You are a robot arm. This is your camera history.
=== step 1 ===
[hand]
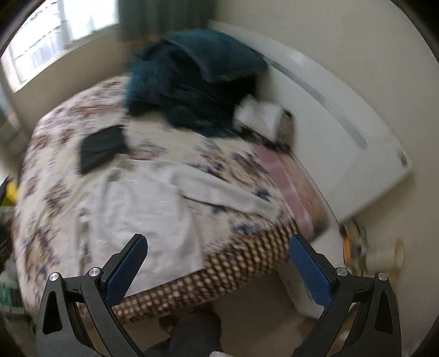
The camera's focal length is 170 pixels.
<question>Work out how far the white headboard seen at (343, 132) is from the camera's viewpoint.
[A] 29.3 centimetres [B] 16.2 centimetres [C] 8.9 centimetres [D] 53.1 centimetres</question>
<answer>D</answer>
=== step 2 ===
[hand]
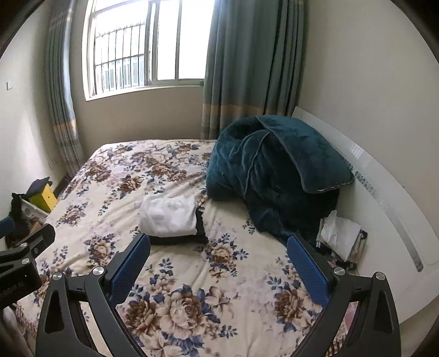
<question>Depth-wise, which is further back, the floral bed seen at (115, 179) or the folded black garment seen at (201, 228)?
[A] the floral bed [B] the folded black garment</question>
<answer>A</answer>
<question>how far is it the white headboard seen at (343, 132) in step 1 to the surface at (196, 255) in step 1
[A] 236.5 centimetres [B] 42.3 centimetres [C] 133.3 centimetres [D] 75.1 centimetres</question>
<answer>D</answer>
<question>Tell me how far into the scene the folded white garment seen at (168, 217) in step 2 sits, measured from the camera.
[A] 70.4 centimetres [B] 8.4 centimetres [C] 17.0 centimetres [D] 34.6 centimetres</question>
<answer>A</answer>
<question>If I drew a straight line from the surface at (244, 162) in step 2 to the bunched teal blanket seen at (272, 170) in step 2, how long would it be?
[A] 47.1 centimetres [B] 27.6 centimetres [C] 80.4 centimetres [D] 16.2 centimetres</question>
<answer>D</answer>
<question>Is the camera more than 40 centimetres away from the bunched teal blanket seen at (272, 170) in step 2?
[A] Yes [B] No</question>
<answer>A</answer>
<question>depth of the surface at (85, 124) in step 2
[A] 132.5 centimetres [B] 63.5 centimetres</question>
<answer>A</answer>
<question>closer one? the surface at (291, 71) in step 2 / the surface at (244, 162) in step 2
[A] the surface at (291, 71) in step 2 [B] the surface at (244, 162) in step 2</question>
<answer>B</answer>
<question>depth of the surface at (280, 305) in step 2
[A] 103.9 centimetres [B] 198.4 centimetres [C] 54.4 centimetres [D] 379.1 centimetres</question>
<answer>C</answer>
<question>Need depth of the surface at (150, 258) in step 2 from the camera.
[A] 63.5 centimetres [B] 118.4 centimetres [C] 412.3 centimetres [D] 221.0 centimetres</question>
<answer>A</answer>
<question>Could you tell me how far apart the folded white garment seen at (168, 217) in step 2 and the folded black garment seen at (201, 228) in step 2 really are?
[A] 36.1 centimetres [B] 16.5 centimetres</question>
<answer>B</answer>
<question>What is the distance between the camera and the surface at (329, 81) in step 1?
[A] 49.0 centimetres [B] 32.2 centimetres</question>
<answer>A</answer>
